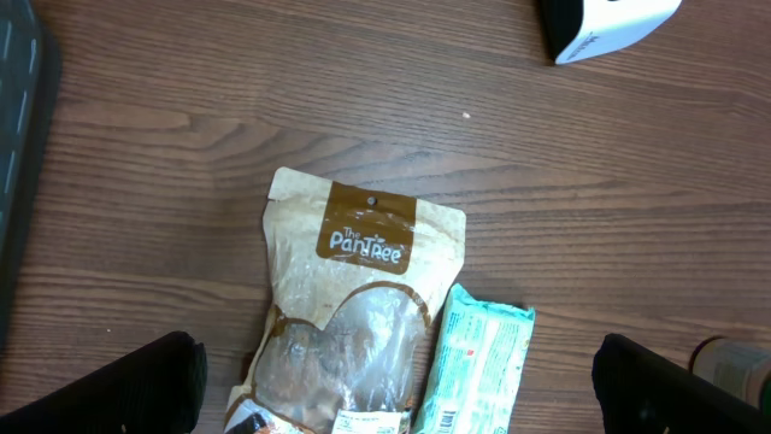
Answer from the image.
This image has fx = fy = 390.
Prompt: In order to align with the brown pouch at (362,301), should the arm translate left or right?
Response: Left

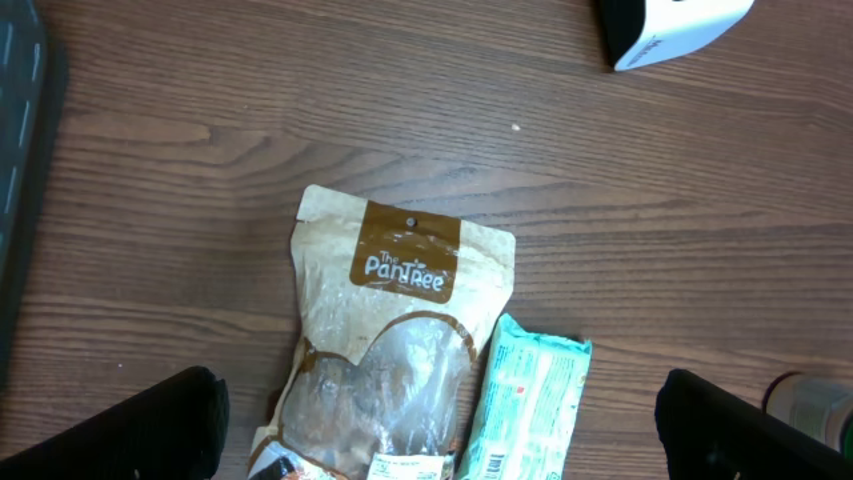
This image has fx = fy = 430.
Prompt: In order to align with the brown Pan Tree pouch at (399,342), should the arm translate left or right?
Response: Left

